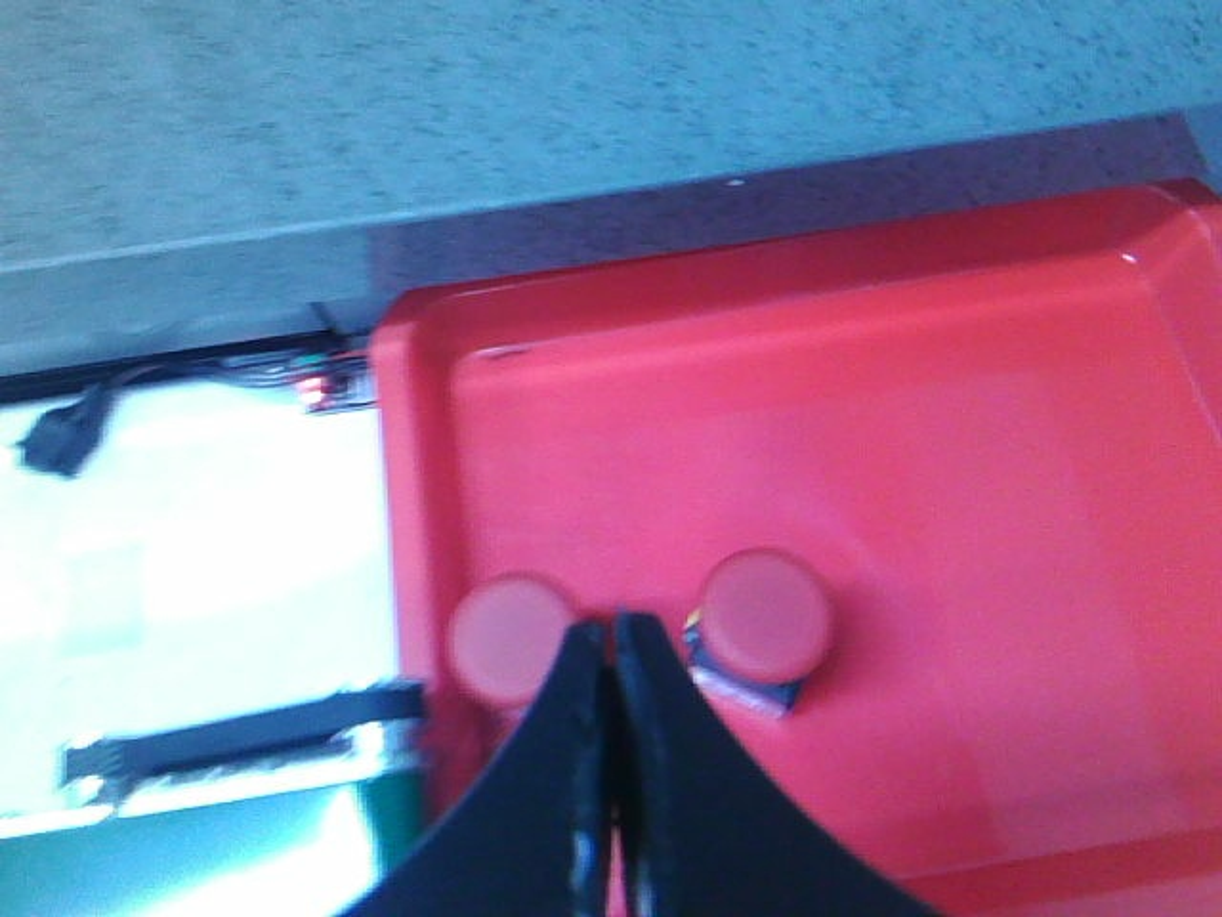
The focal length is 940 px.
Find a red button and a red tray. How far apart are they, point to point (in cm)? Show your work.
Red button: pixel (766, 612), depth ≈ 26.0 cm
Red tray: pixel (957, 409), depth ≈ 36.4 cm
Gap across the image ≈ 10.8 cm
Depth gap = 36.4 - 26.0 = 10.4 cm
Straight-line distance = √(gap across the image² + depth gap²) = √(10.8² + 10.4²) = 15.0 cm
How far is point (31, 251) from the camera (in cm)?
29.9
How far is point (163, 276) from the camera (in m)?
0.308
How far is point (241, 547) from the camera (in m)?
0.359
